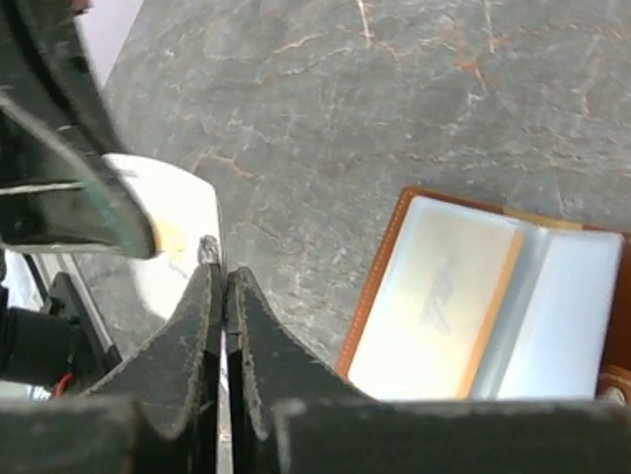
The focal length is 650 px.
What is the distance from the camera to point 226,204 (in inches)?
17.93

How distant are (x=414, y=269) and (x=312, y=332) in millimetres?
82

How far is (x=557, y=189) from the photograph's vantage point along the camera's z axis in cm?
27.8

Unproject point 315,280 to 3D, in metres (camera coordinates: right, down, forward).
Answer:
(-0.001, 0.024, 0.368)

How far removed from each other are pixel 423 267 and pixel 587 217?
0.07 metres

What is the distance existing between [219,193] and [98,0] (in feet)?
1.30

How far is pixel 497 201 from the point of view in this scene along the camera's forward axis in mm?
297

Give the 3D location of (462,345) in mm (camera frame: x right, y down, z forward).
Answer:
(59, 44, 277)

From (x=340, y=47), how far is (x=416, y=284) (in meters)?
0.18

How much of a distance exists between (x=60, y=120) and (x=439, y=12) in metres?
0.22

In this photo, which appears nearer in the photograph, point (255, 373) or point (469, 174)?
point (255, 373)

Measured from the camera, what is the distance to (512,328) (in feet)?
0.87

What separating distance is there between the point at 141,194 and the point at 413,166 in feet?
0.56

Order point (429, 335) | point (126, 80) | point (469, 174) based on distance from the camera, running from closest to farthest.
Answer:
point (429, 335) → point (469, 174) → point (126, 80)

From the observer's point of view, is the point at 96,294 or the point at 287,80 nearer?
the point at 287,80

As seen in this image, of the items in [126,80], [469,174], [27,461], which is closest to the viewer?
[27,461]

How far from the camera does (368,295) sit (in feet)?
1.07

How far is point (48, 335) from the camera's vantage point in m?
0.53

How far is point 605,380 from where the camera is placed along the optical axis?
0.710 feet

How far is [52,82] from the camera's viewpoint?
0.725ft

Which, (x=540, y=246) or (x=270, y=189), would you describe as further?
(x=270, y=189)

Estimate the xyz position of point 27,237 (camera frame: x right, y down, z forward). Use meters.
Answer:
(-0.109, 0.000, 0.234)

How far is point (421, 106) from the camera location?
34.5cm
